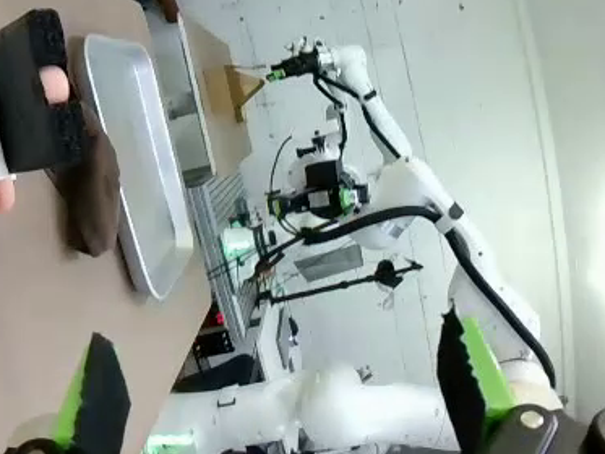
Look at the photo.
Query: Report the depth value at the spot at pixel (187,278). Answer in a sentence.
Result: Looking through the camera, the spot at pixel (187,278) is about 1.02 m away.
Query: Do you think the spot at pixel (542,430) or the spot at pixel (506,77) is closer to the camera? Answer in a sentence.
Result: Looking at the spot at pixel (542,430) and the spot at pixel (506,77), what sits nearer the lens is the spot at pixel (542,430).
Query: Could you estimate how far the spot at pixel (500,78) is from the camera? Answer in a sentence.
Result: Seen from the camera, the spot at pixel (500,78) lies at a depth of 3.68 m.
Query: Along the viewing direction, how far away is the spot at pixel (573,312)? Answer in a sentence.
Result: In camera coordinates, the spot at pixel (573,312) has a depth of 3.79 m.
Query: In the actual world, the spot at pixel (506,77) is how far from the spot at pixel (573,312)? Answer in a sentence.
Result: Between the spot at pixel (506,77) and the spot at pixel (573,312), the distance is 1.69 m.
